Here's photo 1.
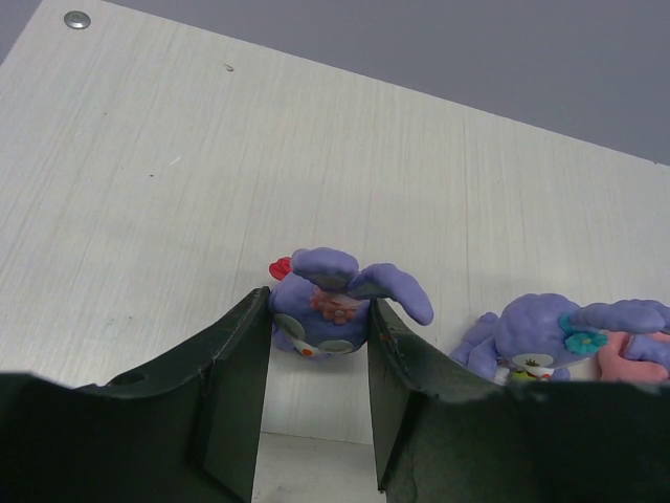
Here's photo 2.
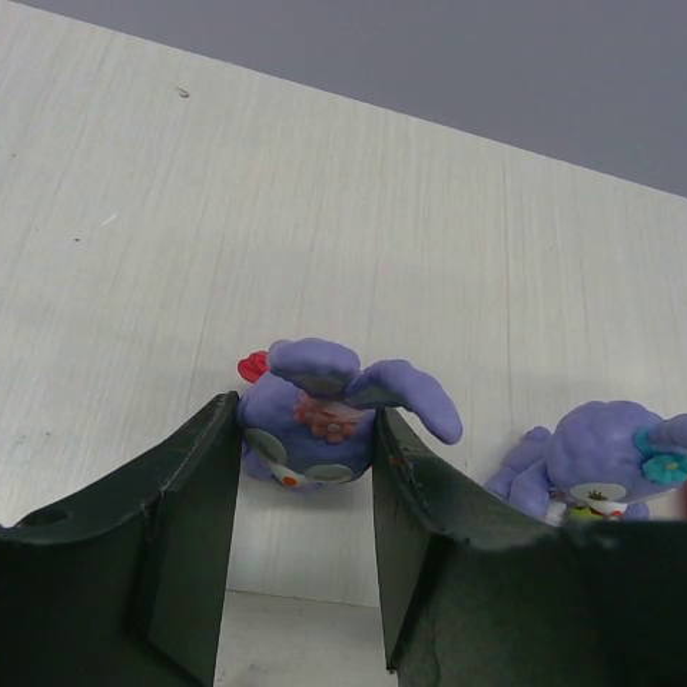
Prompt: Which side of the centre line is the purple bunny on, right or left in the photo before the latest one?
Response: right

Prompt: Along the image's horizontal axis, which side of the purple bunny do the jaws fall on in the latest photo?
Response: left

